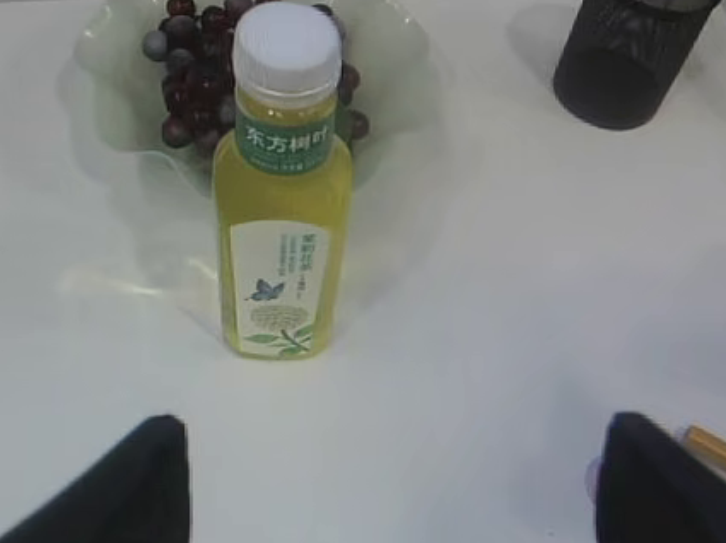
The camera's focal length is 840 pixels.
Q: Estimate the straight-line distance from the gripper tips to the white cap at (286, 57). I need it in cm. Digits only.
A: 21.4
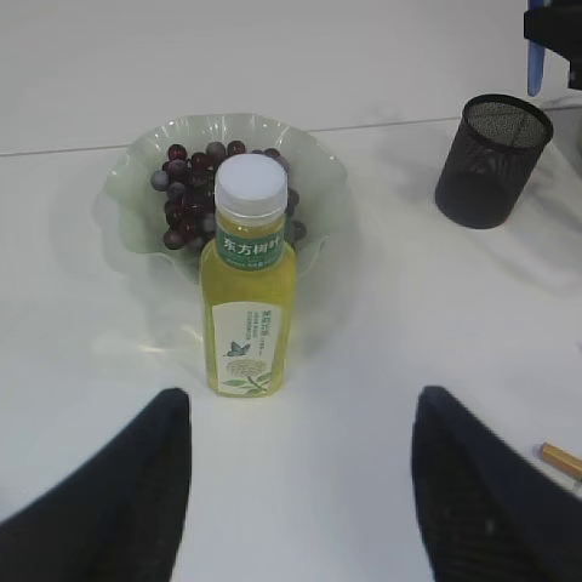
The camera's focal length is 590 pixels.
Q: Estimate the straight-line distance from the gripper tips to the white cap at (251, 187). I need it in cm. Digits only.
A: 21.5
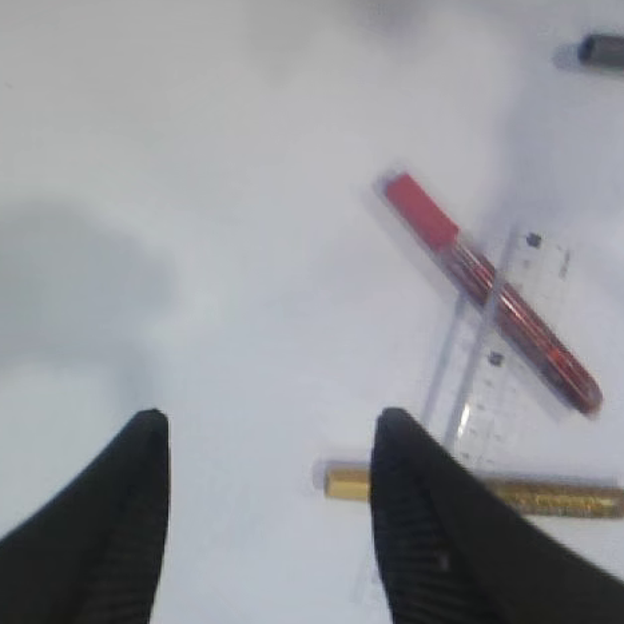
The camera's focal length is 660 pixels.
Q: Estimate the straight-line distance from the gripper tips to the red glitter pen at (471, 270). I need it in cm. Digits only.
A: 16.5
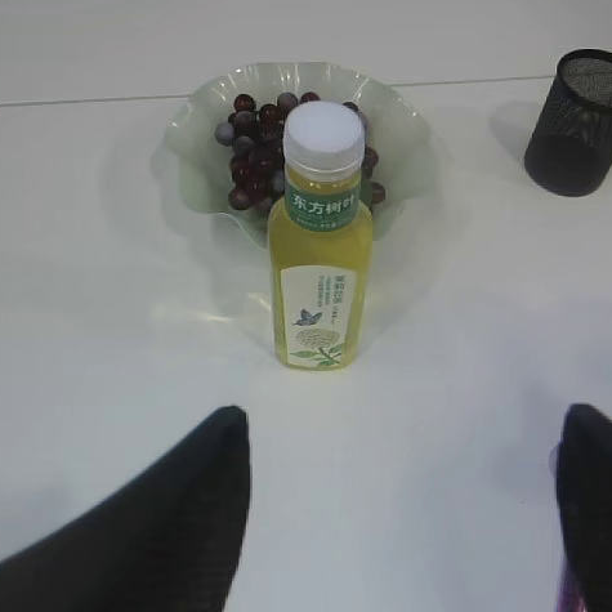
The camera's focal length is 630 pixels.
Q: Estimate the straight-line distance from the gripper tips to the white cap at (322, 129). I need it in cm. Digits only.
A: 22.2
